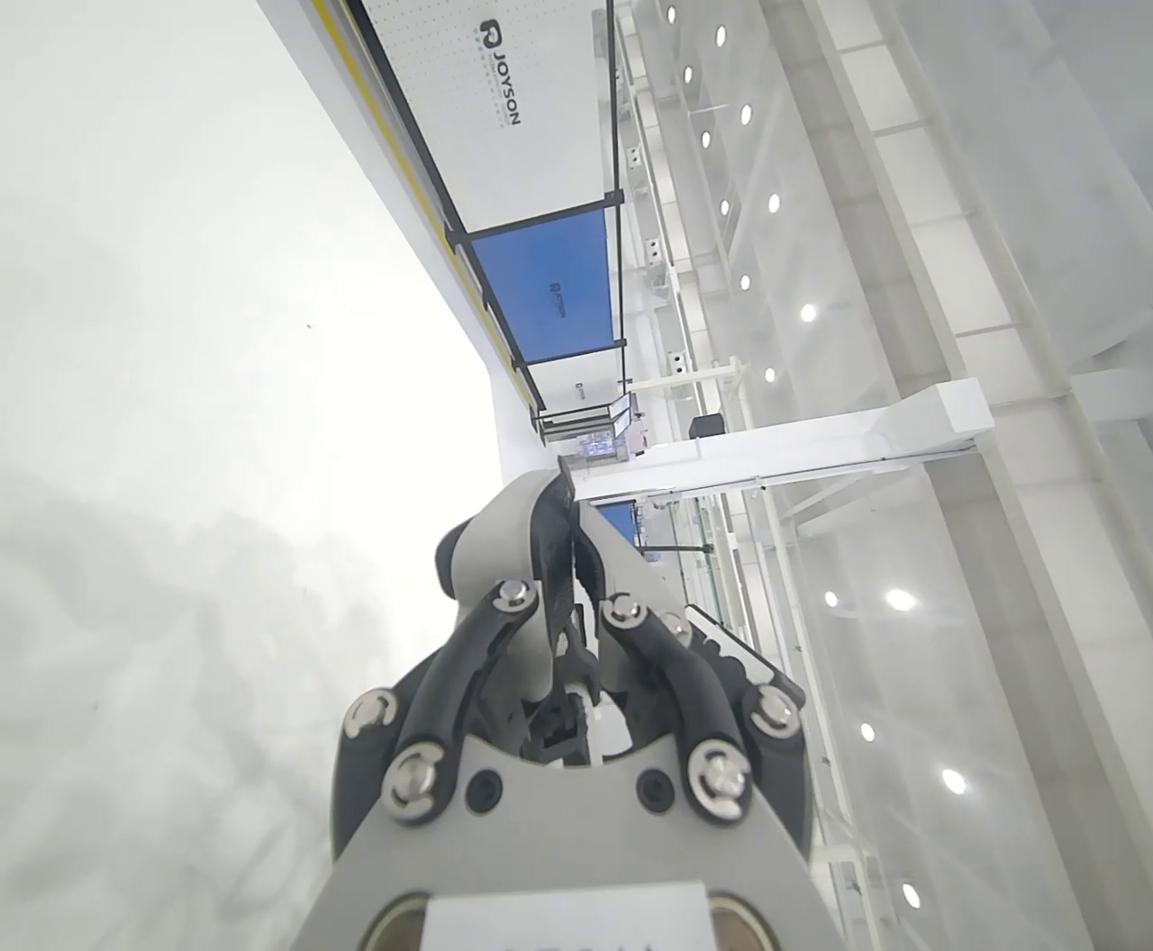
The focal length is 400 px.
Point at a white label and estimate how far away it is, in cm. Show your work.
Pixel: (638, 916)
Opposite edges: (426, 916), (709, 916)
Span in the image = 709 − 426 = 283 px
Real span ≈ 3.3 cm
Depth = focal length × real span ÷ span in the image = 400 × 3.3 ÷ 283 = 4.7 cm
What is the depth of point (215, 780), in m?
0.17
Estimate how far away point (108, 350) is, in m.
0.16
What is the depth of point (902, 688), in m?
3.58
